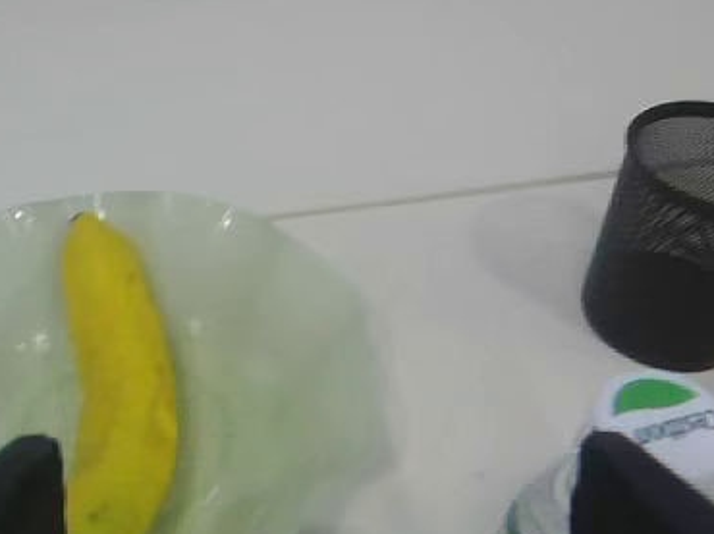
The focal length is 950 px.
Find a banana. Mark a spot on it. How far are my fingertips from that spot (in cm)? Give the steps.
Where the fingertips would meet: at (317, 502), depth ≈ 12.0 cm
Banana: at (120, 475), depth ≈ 35.1 cm
Forward = object depth − fingertip depth = 35.1 − 12.0 = 23.1 cm
Right of the fingertips ≈ -6.8 cm
Down from the fingertips ≈ 5.0 cm
Straight-line distance = √(forward² + right² + down²) = √(23.1² + (-6.8)² + 5.0²) = 24.6 cm
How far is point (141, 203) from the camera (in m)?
0.452
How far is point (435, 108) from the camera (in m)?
0.617
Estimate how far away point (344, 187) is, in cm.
55.4
